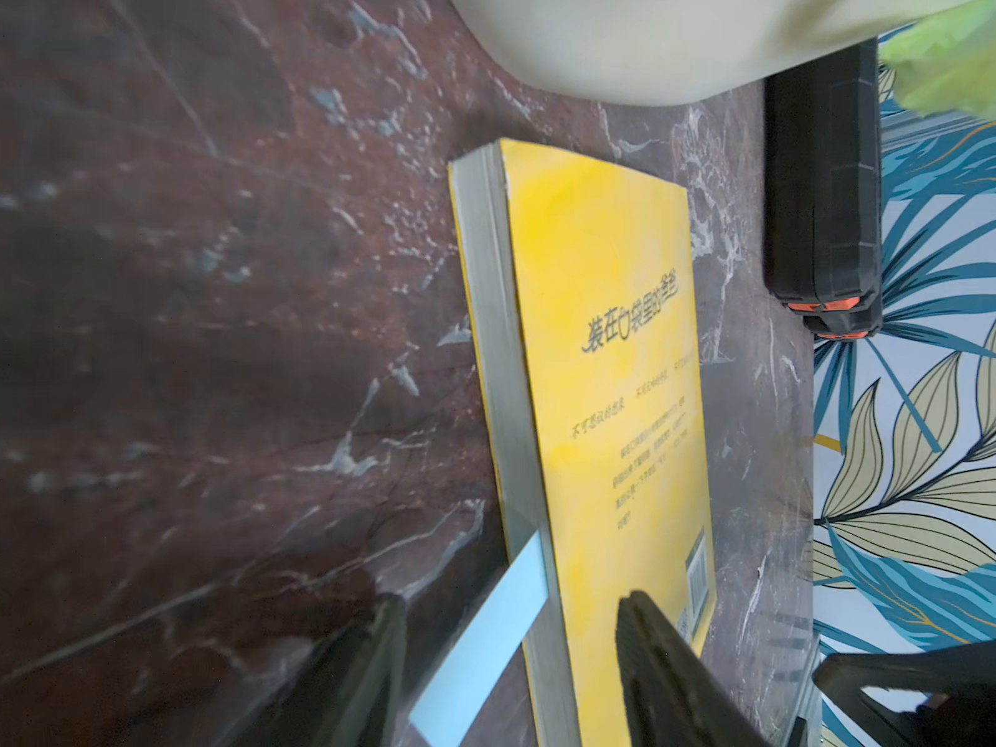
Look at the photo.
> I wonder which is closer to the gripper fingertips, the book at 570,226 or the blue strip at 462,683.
blue strip
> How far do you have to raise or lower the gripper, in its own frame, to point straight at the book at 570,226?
2.7 inches up
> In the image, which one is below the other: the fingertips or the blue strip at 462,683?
the blue strip at 462,683
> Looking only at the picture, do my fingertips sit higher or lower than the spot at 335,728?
higher
